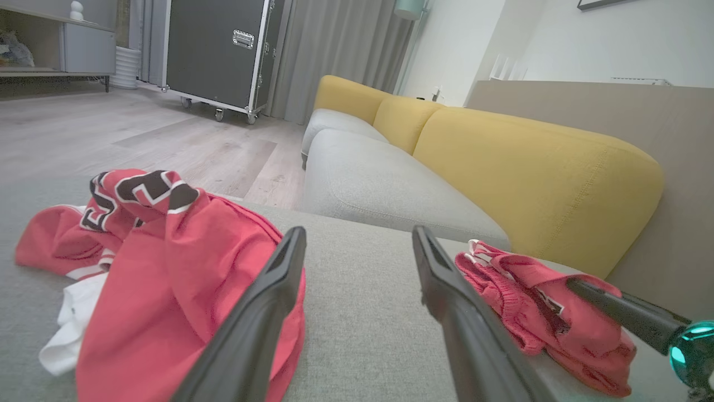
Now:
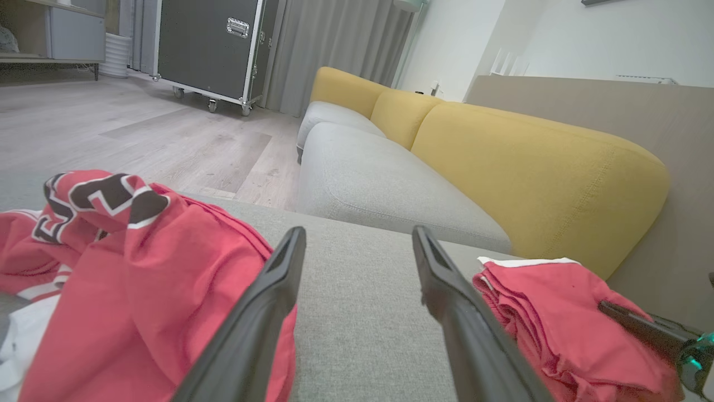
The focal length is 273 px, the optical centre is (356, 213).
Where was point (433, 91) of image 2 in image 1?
[434, 97]
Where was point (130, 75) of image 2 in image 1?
[139, 87]
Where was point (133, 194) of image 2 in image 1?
[170, 186]
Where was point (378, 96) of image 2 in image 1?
[380, 102]
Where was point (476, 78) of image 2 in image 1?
[476, 83]
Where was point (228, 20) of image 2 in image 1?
[234, 32]
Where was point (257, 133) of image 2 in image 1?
[263, 140]
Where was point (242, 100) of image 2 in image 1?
[248, 109]
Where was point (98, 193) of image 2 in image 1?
[141, 186]
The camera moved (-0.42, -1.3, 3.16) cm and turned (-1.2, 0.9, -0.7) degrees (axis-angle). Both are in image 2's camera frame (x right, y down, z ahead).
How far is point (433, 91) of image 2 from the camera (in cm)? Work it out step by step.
Same point in image 1: (434, 97)
Lens distortion: small
With the camera's turn undone = (434, 97) rotated by (1.2, -0.9, 0.7) degrees = (432, 92)
Parallax in x = 432 - 433 = -1 px, too small to triangulate
Estimated depth ≈ 225.4 cm
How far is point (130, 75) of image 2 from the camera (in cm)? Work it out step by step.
Same point in image 1: (139, 87)
Lens distortion: too large to triangulate
Estimated depth ≈ 260.6 cm
